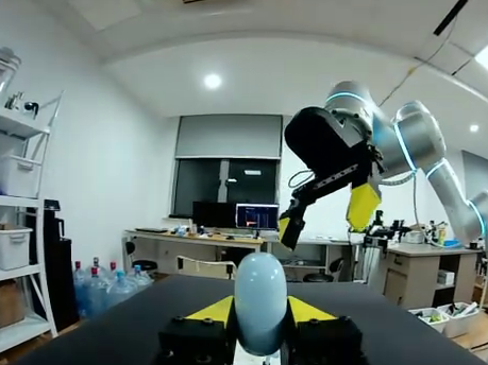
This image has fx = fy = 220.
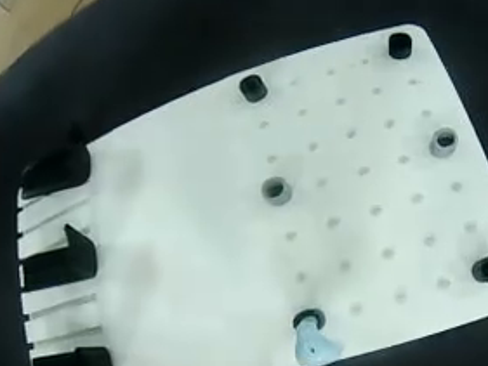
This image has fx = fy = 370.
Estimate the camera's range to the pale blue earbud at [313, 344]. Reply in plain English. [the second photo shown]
Looks like 0.12 m.

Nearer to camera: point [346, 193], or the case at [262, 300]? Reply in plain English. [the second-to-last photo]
The case at [262, 300] sits closer.

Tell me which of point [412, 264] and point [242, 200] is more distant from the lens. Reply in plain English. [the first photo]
Point [242, 200] is further away.

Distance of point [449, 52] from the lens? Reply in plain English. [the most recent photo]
The depth is 0.17 m.

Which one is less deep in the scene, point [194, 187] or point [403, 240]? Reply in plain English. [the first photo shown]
It's point [403, 240].

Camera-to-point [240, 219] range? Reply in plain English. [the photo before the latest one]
Point [240, 219] sits about 2.76 m away.

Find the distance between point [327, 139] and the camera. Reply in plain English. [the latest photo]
Somewhere near 0.17 m.

